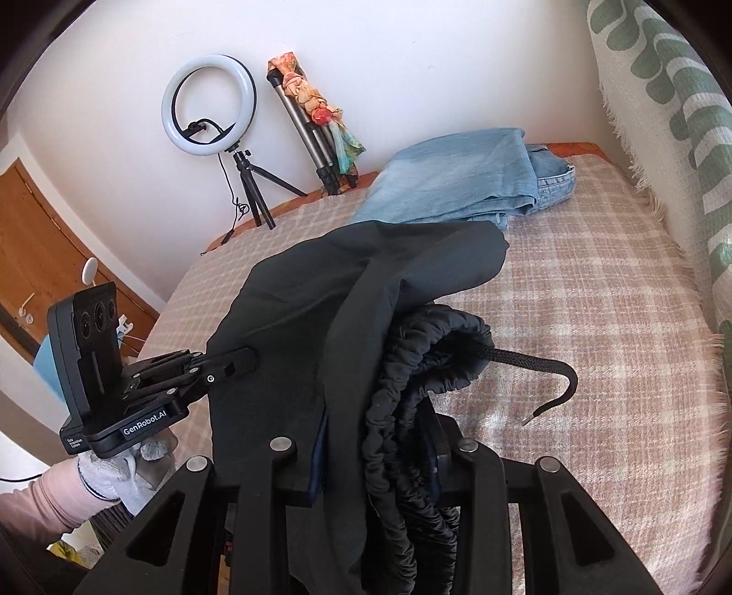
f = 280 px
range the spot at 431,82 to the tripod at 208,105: 0.503 metres.
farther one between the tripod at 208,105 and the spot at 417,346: The tripod at 208,105.
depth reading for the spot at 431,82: 0.354 metres.
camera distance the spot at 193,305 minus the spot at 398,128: 0.130 metres.
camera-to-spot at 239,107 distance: 0.446 metres.
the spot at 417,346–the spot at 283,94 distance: 0.525 metres.
